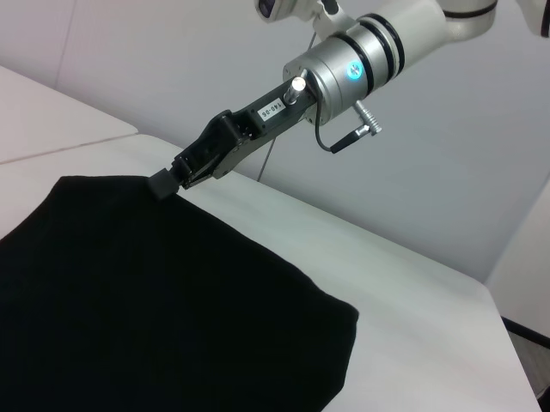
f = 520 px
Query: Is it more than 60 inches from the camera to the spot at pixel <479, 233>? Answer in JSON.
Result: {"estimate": false}
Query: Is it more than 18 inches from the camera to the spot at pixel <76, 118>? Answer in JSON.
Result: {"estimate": true}
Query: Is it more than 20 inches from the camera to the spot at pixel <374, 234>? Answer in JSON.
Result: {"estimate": true}
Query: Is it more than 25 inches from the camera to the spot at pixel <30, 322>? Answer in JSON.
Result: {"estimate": false}
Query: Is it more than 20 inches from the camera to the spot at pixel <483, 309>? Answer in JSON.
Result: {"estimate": true}
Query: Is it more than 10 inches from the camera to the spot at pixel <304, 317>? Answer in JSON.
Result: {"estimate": true}
